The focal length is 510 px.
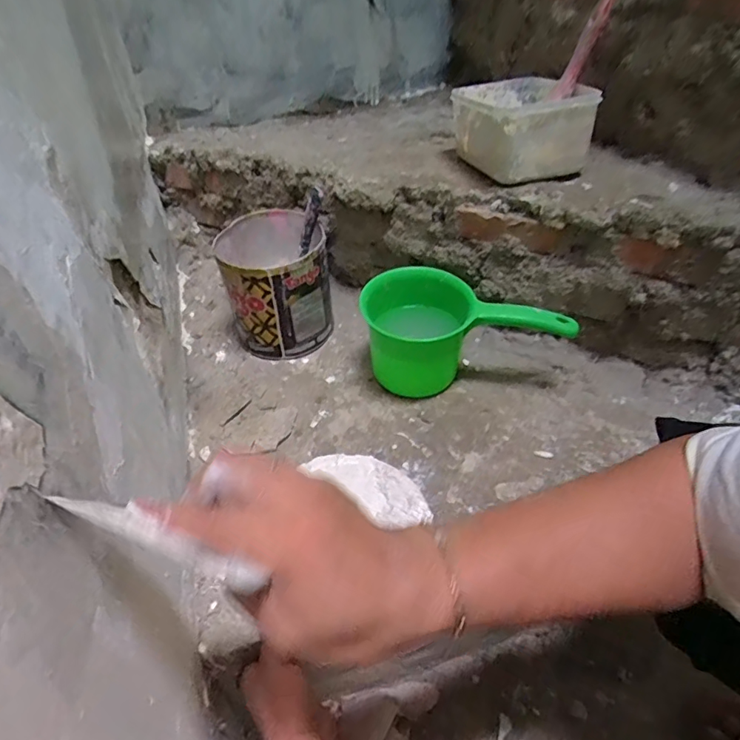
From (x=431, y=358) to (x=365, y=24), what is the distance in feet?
2.199

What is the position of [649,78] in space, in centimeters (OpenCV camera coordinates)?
(30.0, -31.3, 54.6)

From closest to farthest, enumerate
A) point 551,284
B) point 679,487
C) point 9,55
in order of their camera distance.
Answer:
point 679,487
point 9,55
point 551,284

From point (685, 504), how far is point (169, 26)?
3.079 ft

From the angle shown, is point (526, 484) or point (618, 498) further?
point (526, 484)

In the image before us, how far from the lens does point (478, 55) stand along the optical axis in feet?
2.955

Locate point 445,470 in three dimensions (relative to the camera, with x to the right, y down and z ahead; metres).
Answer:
(0.085, 0.113, 0.575)

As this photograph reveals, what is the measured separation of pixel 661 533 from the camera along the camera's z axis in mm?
281

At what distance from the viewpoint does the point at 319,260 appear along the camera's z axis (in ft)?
2.175

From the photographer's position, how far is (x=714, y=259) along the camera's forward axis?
53.4cm

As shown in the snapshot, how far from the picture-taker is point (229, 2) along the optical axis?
811mm

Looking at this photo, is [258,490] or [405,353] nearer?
[258,490]

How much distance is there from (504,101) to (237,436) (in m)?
0.579

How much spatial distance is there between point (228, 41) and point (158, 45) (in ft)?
0.363

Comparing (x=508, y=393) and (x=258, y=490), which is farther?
(x=508, y=393)

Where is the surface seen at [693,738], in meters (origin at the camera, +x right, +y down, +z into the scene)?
(0.346, 0.396, 0.546)

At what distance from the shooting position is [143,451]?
397 millimetres

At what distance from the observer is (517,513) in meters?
0.301

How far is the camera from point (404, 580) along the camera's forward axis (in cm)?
24.2

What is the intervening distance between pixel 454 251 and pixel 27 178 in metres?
0.494

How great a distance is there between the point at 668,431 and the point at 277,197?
614 millimetres

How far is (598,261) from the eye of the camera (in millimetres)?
587

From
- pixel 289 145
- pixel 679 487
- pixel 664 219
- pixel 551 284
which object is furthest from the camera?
pixel 289 145
